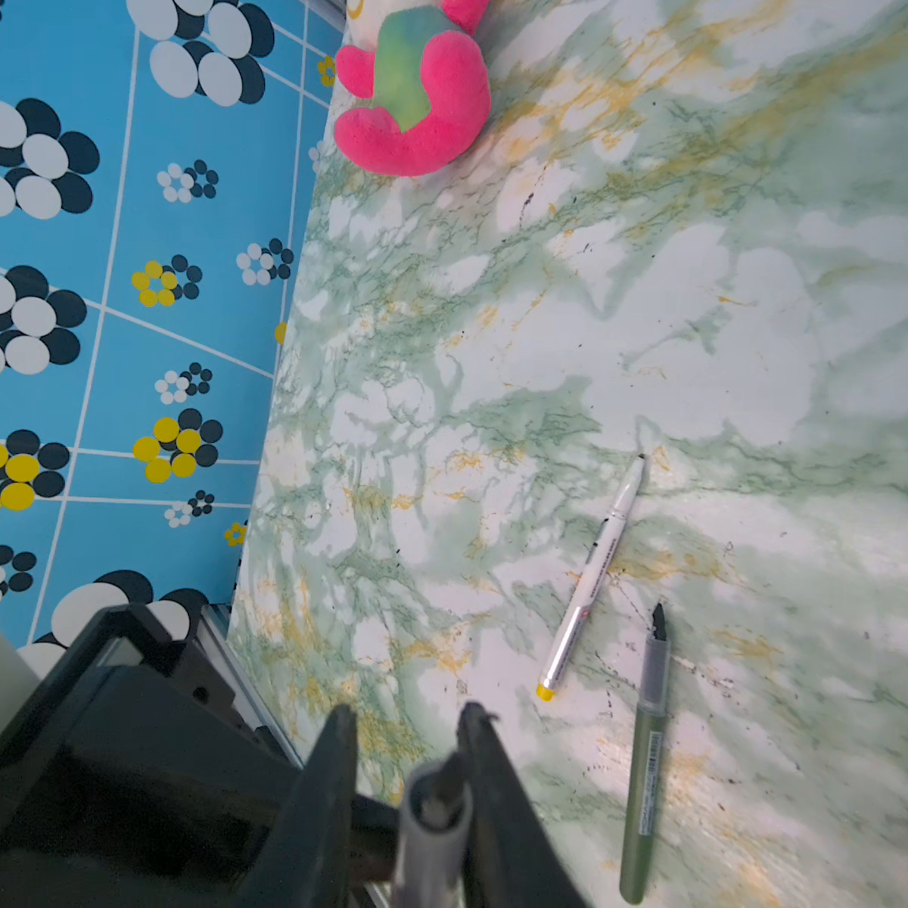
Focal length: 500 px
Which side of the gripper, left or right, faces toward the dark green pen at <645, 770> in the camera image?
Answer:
right
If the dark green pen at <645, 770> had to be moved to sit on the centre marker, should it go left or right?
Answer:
left
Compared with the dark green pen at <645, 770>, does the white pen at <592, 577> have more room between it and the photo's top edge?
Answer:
no
